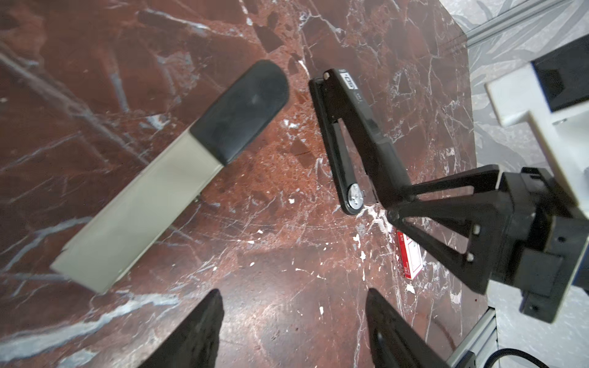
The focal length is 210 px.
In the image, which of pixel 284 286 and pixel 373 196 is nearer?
pixel 284 286

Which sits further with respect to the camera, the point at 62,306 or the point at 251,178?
the point at 251,178

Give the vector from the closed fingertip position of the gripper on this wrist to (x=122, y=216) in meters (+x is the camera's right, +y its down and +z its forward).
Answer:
(-0.080, -0.036, 0.004)

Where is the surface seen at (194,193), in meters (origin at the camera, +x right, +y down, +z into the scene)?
(-0.053, 0.005, 0.110)

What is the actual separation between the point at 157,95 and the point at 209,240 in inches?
4.08

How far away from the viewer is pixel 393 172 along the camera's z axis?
19.0cm

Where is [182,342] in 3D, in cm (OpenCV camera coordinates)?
(-3.5, 4.7, 6.5)

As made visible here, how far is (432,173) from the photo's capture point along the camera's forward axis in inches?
15.59

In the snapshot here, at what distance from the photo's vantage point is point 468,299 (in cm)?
46.6

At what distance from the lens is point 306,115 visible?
22.2 centimetres

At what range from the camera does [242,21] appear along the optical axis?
0.607ft

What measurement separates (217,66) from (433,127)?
0.422 meters

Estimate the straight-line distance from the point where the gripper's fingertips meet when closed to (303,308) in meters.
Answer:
0.128

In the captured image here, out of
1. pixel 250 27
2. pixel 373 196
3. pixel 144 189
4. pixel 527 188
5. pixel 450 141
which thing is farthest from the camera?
pixel 450 141

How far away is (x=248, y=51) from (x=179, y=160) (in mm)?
131

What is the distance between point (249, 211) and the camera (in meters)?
0.177

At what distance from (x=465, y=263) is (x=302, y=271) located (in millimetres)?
131

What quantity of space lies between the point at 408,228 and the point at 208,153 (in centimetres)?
16.7

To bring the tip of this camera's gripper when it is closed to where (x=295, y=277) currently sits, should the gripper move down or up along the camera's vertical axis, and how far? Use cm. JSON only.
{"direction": "down", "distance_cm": 3.5}

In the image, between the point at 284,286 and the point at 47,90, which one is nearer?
the point at 47,90

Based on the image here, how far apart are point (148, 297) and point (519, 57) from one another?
88.6 cm

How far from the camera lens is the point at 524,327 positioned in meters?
0.530

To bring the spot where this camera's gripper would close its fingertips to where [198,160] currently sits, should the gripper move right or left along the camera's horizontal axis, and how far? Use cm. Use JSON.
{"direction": "left", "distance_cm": 4.9}

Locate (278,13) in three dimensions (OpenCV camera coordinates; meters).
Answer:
(-0.016, -0.160, 0.208)

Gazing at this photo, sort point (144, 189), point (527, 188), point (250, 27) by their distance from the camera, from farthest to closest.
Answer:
1. point (250, 27)
2. point (527, 188)
3. point (144, 189)

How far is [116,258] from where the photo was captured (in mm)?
99

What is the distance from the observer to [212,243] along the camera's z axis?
0.522 ft
